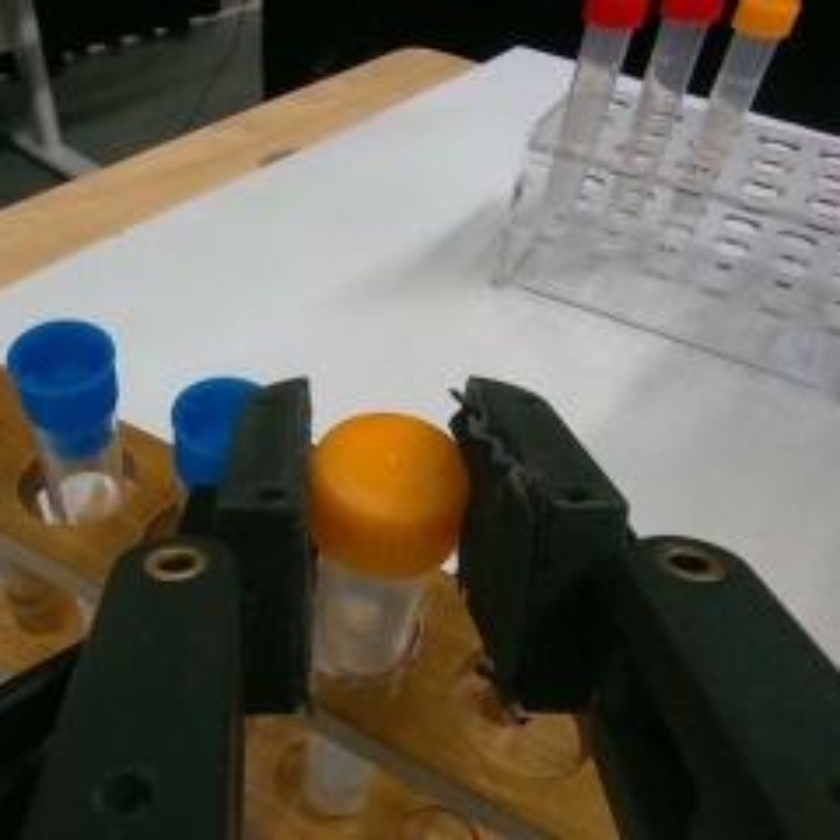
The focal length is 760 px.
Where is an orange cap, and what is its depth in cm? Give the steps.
Position in the image: (390, 481)
Edges: (383, 575), (394, 414)
Span in the image = sqrt((394 - 383)^2 + (575 - 414)^2) = 161 px
Physical span ≈ 2.0 cm
Depth = focal length * physical span / span in the image = 760 * 2.0 / 161 = 9.4 cm
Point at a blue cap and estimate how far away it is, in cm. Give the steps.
Position in the image: (208, 404)
Edges: (182, 480), (222, 379)
Span in the image = sqrt((222 - 182)^2 + (480 - 379)^2) = 109 px
Physical span ≈ 1.5 cm
Depth = focal length * physical span / span in the image = 760 * 1.5 / 109 = 10.5 cm
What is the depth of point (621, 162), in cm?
29.9
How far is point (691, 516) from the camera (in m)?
0.258
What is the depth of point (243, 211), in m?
0.398
